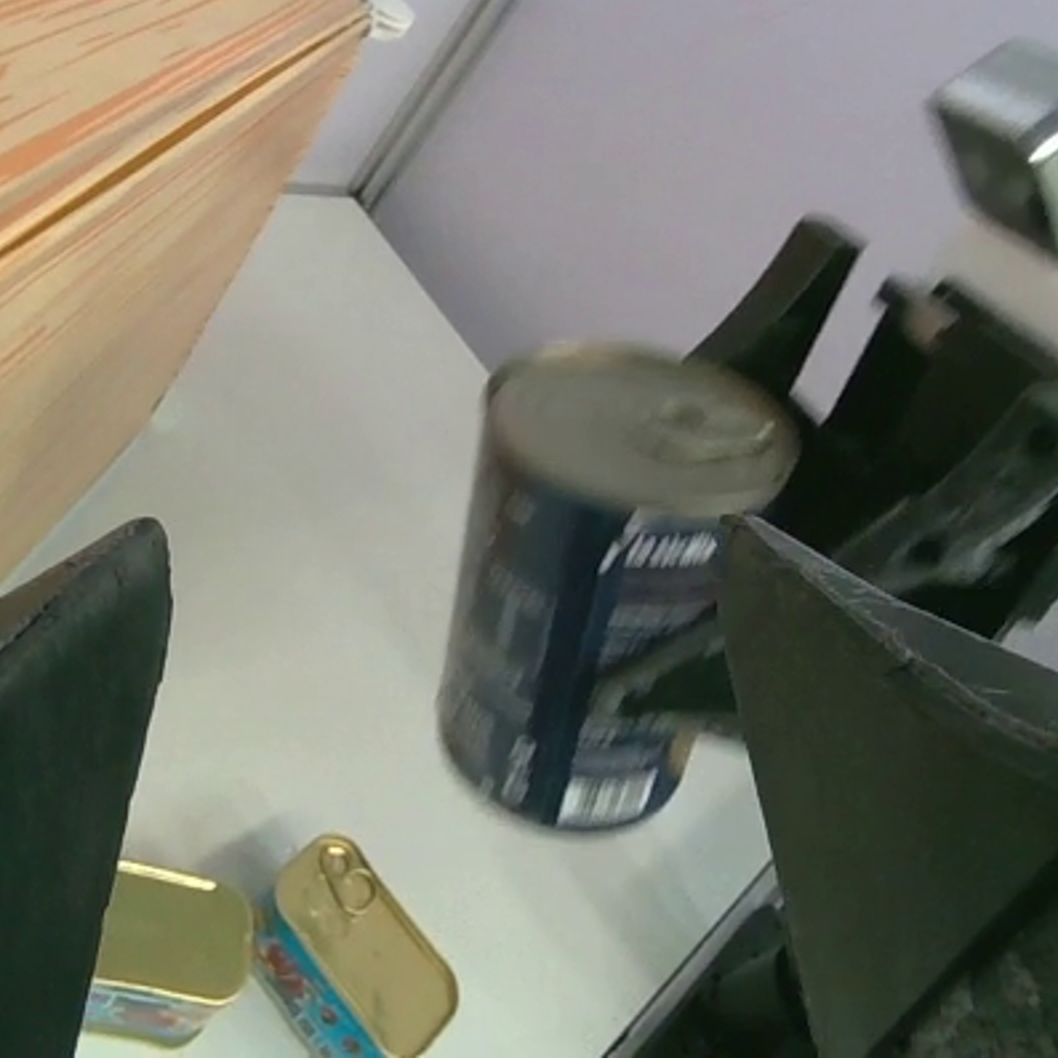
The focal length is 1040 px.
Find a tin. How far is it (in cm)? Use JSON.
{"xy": [177, 931], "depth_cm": 42.7}
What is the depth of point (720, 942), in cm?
65.3
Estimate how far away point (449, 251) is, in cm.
106.8
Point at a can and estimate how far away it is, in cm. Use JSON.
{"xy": [622, 457], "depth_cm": 23.2}
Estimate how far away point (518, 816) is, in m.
0.267
